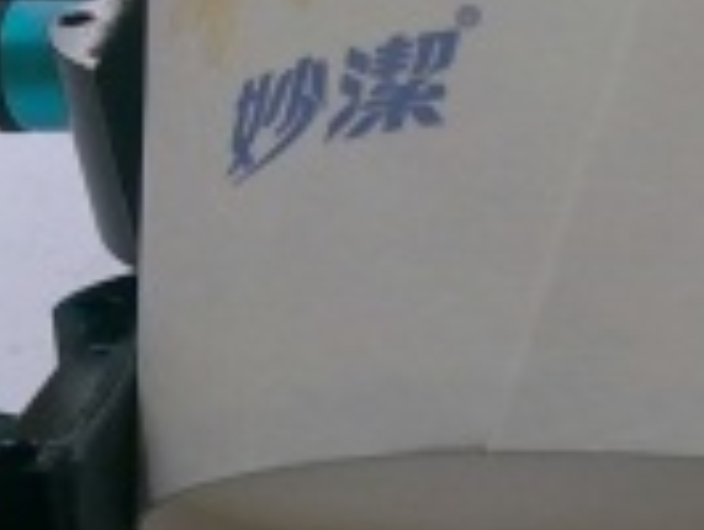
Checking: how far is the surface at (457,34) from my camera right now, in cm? 5.9 cm
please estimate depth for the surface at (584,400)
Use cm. 5.5 cm
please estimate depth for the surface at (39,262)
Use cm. 43.0 cm
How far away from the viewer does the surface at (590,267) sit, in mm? 56 mm
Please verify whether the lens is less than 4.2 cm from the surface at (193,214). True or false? False
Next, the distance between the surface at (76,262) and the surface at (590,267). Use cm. 39.3 cm
